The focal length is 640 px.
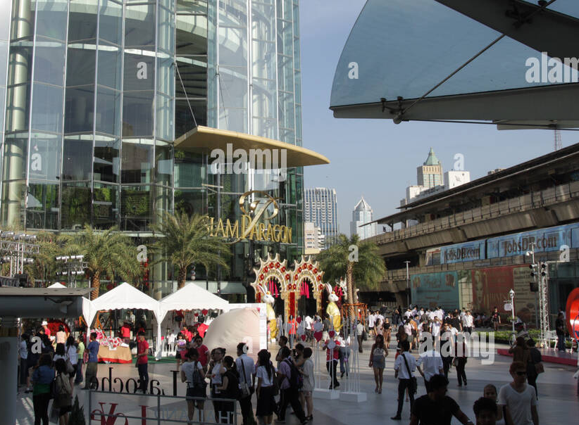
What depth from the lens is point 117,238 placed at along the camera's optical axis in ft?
115

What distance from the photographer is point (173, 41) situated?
4218 cm

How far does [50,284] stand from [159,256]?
10.1 m

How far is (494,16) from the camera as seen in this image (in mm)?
5977

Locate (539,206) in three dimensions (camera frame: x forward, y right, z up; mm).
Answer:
(49910, 18836, 479)

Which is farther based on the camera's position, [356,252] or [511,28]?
[356,252]

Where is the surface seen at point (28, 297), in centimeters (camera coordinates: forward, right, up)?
(798, -331, -108)

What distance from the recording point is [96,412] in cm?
1154

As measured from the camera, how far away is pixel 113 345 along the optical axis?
86.2 ft

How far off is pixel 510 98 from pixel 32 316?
21.5 ft

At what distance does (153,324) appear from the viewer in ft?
112

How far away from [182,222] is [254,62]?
49.4ft

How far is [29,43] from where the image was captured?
38627 mm

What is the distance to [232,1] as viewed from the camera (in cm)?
4668

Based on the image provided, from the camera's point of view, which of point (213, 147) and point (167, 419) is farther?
point (213, 147)

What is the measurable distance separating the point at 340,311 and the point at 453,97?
98.5 ft

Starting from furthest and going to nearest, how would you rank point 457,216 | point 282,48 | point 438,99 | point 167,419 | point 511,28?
point 457,216 → point 282,48 → point 167,419 → point 438,99 → point 511,28

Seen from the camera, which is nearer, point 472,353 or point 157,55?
point 472,353

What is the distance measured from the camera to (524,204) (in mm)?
52266

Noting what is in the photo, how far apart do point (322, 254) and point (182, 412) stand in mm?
53930

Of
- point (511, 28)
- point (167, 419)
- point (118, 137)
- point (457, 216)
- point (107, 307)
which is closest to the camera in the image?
point (511, 28)

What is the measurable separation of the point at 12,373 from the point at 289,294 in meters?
24.7

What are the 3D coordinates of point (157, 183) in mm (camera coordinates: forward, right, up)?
(40662, -8463, 1871)
